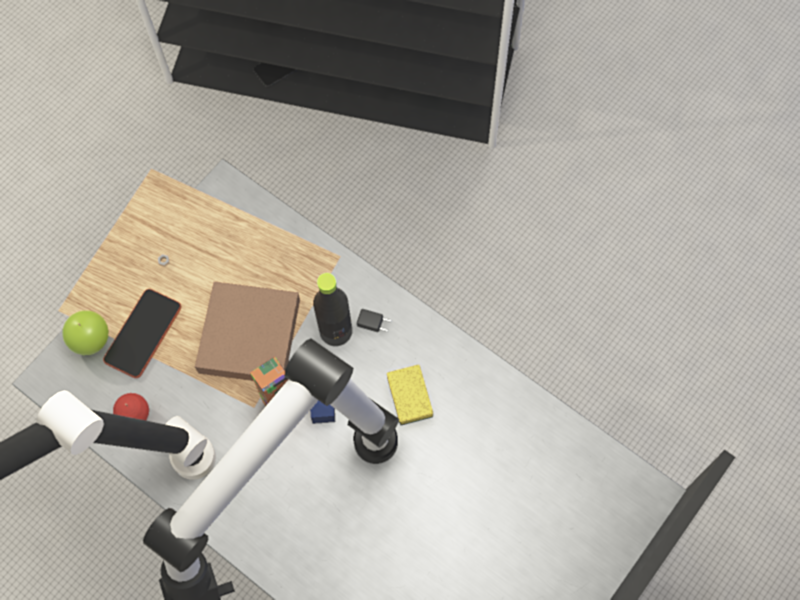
<question>Could you estimate how far the bottle @ [332, 312] is from the camera, in meters?</question>
<answer>1.94</answer>
<question>At what distance from the camera does the charger @ [371, 320] appear, in meters?</question>
<answer>2.08</answer>
<question>What depth would a depth sensor at the camera report for the phone @ [142, 333], in meters?</question>
<answer>2.09</answer>
<question>Find which of the spot at pixel [224, 255] and the spot at pixel [412, 277] lies farther from the camera.</question>
<answer>spot at pixel [412, 277]</answer>
<question>What distance is the spot at pixel [453, 133] from the camera at, in meters?</question>
<answer>3.09</answer>
<question>What's the distance to the box @ [246, 329] from the camera position, in meters?</question>
<answer>2.06</answer>
<question>Compute the depth of the spot at pixel [430, 414] in camera coordinates. Give it in meters.</question>
<answer>2.01</answer>
<question>Could you estimate how far the spot at pixel [390, 445] is from the camera, in meters?</question>
<answer>1.98</answer>
